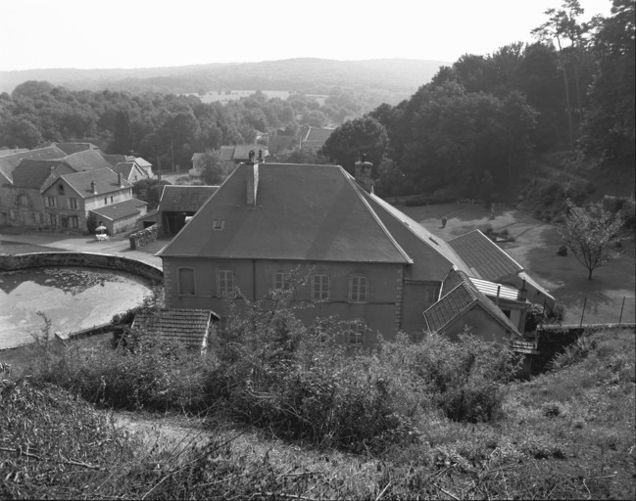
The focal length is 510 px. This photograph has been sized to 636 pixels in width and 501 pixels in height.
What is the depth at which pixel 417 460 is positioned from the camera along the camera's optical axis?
22.2ft

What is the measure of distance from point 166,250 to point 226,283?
2.57 metres

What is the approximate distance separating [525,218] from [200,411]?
80.7 feet

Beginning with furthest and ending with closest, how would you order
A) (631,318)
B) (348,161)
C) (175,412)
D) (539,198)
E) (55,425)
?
(348,161) → (539,198) → (175,412) → (55,425) → (631,318)

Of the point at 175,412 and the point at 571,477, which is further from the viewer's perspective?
the point at 175,412

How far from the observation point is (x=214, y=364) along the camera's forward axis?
29.5ft

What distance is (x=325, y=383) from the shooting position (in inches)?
311

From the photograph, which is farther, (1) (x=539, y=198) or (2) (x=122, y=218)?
(2) (x=122, y=218)

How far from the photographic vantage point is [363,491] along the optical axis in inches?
232

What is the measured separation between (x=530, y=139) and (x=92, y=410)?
41148 millimetres

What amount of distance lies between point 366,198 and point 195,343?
8911mm

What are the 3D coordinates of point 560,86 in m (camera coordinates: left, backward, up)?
(-20.86, -44.19, 14.15)

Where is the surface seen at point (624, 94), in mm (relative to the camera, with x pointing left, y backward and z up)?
(-2828, -4727, 1441)

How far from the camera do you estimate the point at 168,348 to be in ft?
33.7

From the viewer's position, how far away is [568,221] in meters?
14.9

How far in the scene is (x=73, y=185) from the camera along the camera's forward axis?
4656 cm

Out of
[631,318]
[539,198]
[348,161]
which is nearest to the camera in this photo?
[631,318]

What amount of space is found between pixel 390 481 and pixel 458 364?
422cm

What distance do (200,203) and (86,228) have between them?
12.5 meters

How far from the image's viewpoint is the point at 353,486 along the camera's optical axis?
19.6 feet

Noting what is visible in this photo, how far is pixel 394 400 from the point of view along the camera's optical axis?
26.1 feet

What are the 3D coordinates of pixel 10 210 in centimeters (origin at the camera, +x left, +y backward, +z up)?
(2975, -4956, 384)
